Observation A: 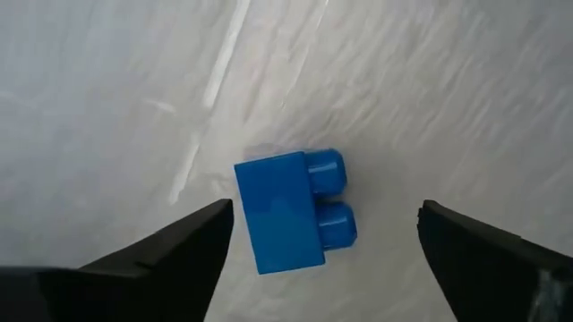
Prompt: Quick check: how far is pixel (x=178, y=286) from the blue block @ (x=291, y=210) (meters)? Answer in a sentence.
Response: Taking depth into account, pixel (x=178, y=286) and the blue block @ (x=291, y=210) are 0.090 metres apart.

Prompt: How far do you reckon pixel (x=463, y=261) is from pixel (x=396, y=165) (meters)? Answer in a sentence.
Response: The direct distance between pixel (x=463, y=261) and pixel (x=396, y=165) works out to 0.111 metres.

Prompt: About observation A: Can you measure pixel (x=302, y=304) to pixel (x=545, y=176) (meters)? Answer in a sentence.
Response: The estimated distance from pixel (x=545, y=176) to pixel (x=302, y=304) is 0.177 metres.

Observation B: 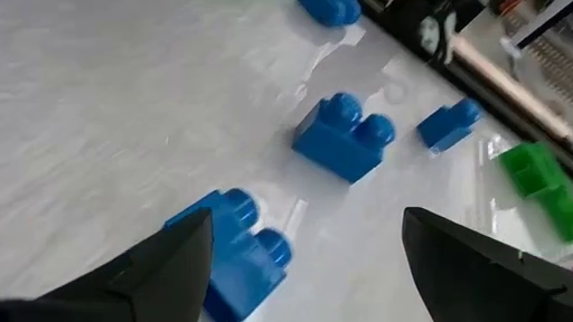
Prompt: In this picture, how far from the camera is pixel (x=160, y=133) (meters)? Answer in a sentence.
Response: The distance from the camera to pixel (x=160, y=133) comes out to 0.248 metres.

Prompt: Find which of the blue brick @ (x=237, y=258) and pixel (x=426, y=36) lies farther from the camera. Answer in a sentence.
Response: Between the blue brick @ (x=237, y=258) and pixel (x=426, y=36), the more distant from the lens is pixel (x=426, y=36).

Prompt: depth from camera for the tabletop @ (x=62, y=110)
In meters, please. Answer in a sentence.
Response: The tabletop @ (x=62, y=110) appears at a camera distance of 0.221 metres.

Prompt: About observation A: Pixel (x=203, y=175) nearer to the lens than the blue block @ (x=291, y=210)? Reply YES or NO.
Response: NO.

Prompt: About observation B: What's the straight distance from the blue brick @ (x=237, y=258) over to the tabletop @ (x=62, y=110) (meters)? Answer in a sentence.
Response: The 3D distance between the blue brick @ (x=237, y=258) and the tabletop @ (x=62, y=110) comes to 0.145 metres.

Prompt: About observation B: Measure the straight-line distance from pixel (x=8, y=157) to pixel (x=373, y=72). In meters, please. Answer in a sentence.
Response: A straight line from pixel (x=8, y=157) to pixel (x=373, y=72) would be 0.372 metres long.

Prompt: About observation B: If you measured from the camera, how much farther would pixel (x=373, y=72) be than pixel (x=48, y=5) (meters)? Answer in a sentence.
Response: The extra depth of pixel (x=373, y=72) over pixel (x=48, y=5) is 0.180 metres.

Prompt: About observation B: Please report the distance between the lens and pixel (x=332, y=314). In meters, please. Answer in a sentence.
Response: In camera coordinates, pixel (x=332, y=314) has a depth of 0.239 metres.

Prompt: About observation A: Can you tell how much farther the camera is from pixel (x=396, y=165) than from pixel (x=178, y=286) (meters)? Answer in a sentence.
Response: Seen from the camera, pixel (x=396, y=165) lies further off than pixel (x=178, y=286) by about 0.113 metres.

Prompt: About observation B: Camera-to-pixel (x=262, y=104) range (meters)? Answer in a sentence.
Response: The camera sees pixel (x=262, y=104) at a depth of 0.315 metres.

